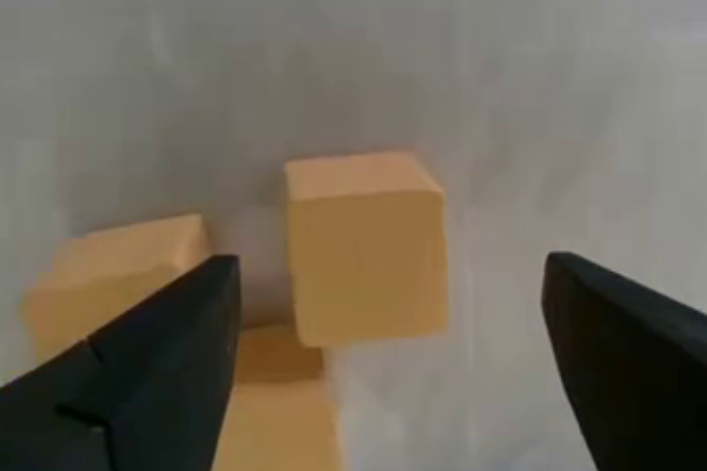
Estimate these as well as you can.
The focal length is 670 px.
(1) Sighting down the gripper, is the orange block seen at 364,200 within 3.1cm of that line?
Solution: Yes
